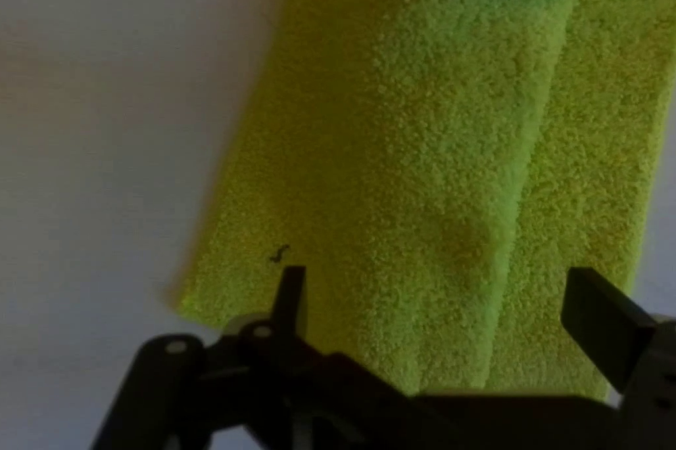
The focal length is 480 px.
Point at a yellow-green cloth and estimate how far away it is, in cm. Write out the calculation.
Position in the image: (440, 159)
Opposite edges: (246, 111), (644, 205)
Size in pixels = √((644 − 246)² + (205 − 111)²) = 409 px
Real size ≈ 15.7 cm
Distance = focal length × real size / size in pixels = 480 × 15.7 / 409 = 18.4 cm
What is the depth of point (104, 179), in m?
0.200
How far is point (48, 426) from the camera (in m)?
0.232
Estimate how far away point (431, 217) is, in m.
0.181
